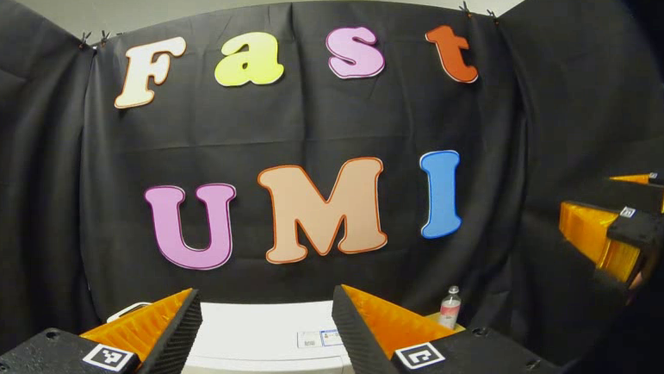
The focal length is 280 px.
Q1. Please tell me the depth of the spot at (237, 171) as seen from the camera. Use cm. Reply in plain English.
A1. Approximately 77.6 cm.

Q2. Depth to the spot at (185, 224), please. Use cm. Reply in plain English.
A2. I'd say 74.9 cm.

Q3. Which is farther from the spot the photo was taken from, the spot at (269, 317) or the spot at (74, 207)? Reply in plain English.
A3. Probably the spot at (74, 207).

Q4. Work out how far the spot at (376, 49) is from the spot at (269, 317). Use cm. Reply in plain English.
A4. The distance is about 99.9 cm.

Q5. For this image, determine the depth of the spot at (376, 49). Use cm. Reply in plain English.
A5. The spot at (376, 49) sits about 88.4 cm away.

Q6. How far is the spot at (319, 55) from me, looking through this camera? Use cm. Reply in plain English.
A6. The spot at (319, 55) sits about 85.0 cm away.

